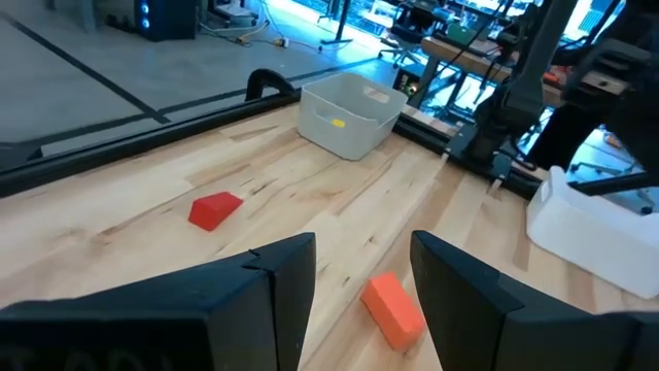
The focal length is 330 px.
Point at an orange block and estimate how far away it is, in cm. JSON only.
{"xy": [396, 314], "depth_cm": 30.0}
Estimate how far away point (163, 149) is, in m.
0.445
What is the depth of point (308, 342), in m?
0.289
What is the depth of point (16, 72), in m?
2.048
